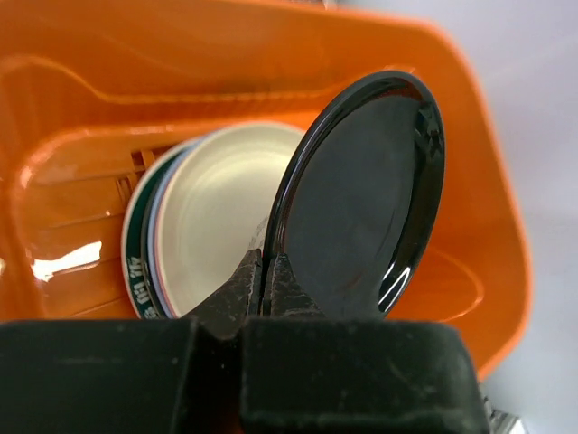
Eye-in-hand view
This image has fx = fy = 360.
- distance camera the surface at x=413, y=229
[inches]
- Close to 10 in.
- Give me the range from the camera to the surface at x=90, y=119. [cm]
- Roughly 25 cm.
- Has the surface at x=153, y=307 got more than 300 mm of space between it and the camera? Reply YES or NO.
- NO.
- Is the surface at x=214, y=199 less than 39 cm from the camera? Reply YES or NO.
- YES.
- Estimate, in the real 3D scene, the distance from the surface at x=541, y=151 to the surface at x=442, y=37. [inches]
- About 8 in, straight-line.
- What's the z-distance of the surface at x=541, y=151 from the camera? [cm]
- 41 cm.
